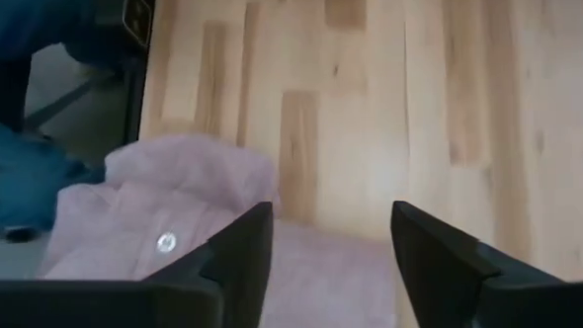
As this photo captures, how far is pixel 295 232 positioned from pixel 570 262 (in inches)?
11.07

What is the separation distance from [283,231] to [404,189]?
13.5 cm

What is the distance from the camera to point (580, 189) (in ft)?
1.058

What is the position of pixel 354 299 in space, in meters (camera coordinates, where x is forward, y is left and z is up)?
(0.231, -0.046, -0.099)

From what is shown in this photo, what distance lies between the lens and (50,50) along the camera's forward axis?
107.8 cm

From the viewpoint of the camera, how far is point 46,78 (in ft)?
3.496

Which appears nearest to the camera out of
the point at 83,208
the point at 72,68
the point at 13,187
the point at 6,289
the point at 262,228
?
the point at 6,289

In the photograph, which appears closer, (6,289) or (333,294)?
(6,289)

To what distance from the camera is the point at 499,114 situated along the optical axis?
0.334 m

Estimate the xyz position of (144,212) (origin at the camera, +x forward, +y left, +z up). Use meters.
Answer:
(0.256, 0.116, -0.039)

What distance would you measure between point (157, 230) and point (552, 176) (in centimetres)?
38.5

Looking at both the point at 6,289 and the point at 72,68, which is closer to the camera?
the point at 6,289

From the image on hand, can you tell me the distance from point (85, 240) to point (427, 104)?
1.116 ft

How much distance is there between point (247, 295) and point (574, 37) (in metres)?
0.465

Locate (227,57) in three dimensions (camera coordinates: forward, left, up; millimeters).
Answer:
(338, 67, 112)

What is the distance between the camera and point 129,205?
0.872 ft

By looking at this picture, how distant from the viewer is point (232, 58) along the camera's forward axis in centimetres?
33.8

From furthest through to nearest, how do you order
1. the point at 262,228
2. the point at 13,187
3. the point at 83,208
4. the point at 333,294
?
1. the point at 13,187
2. the point at 83,208
3. the point at 333,294
4. the point at 262,228

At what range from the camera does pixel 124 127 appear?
323 millimetres

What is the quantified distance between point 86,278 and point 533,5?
20.33 inches

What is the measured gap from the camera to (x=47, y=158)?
1.912ft

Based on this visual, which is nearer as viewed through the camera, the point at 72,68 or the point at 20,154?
the point at 20,154

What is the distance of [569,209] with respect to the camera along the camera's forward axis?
1.046 feet
